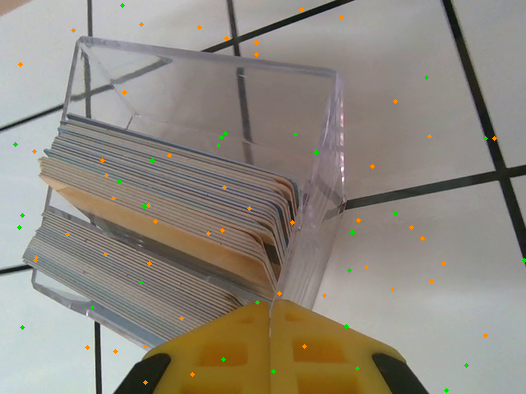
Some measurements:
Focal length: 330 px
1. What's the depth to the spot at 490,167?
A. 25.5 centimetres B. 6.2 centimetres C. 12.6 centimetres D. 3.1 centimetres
C
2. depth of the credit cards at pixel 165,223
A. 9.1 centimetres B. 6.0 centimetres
A
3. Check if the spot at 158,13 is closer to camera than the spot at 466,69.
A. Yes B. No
B
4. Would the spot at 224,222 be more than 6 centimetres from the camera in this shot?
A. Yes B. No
A
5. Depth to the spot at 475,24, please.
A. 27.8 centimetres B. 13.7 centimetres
B
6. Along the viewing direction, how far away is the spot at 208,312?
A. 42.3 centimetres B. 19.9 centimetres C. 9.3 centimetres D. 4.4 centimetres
C
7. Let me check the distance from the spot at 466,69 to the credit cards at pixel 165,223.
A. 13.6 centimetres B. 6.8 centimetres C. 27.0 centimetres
A
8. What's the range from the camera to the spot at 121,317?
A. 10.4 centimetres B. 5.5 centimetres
A
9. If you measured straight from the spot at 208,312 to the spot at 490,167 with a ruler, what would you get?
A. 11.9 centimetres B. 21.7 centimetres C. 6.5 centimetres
A
